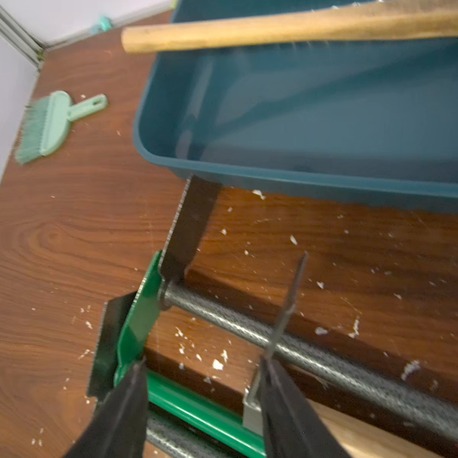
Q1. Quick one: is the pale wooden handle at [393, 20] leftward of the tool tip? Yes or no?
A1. No

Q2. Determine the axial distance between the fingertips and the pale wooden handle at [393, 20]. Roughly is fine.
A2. About 20 cm, forward only.

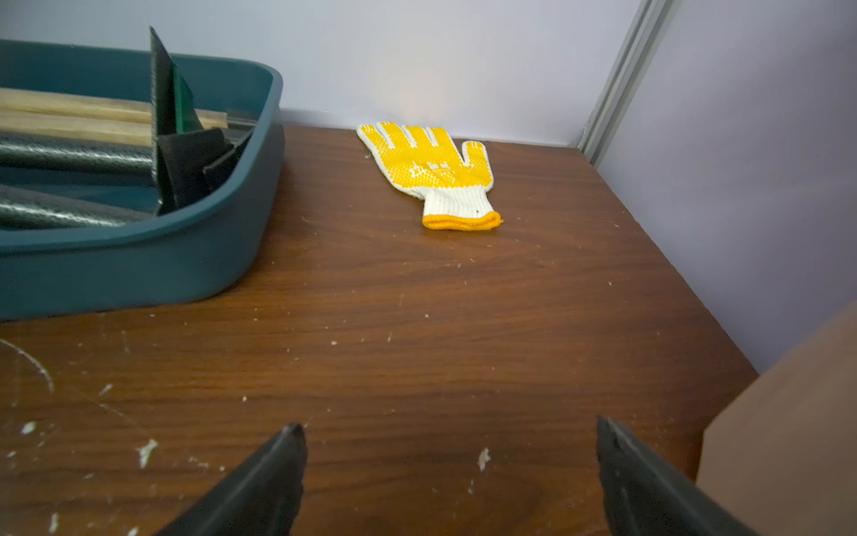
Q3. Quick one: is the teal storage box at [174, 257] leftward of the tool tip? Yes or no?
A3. Yes

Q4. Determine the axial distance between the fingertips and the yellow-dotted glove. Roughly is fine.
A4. About 32 cm, forward only.

